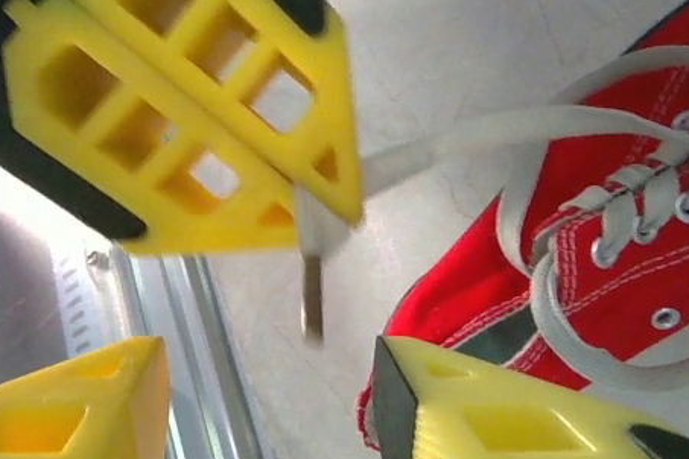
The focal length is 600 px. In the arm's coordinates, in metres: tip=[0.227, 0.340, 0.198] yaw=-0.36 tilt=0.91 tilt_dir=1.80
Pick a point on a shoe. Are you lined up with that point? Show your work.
Shoe: at (615, 236)
Spot straight below the gripper: (507, 329)
Gap right in the image: about 0.038 m
Gap up in the image: about 0.027 m
Image right, in the arm's axes = (cos(yaw), sin(yaw)) = (cos(-0.36), sin(-0.36)) = (0.936, -0.352)
Image up, in the arm's axes = (-sin(yaw), cos(yaw)) = (0.352, 0.936)
Move = gap right * image right + gap up * image up = 0.038 * (0.936, -0.352) + 0.027 * (0.352, 0.936) = (0.045, 0.012) m
New position = tip + move = (0.227, 0.340) + (0.045, 0.012) = (0.272, 0.352) m
Distance to move = sqrt(0.045^2 + 0.012^2) = 0.047 m
Lined up (within 0.02 m)? 0.047 >= 0.02, so no
